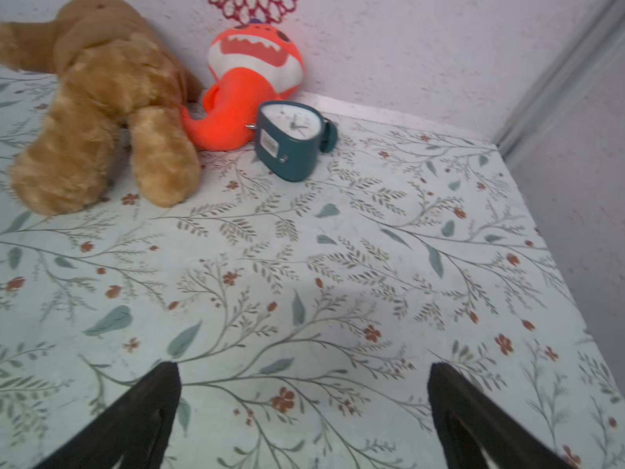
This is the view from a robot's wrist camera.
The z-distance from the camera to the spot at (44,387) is 183 mm.
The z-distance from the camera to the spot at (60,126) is 234 mm.
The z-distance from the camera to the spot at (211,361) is 210 mm.
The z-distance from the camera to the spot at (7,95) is 343 mm.
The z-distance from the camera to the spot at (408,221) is 325 mm.
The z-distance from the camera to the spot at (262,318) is 234 mm.
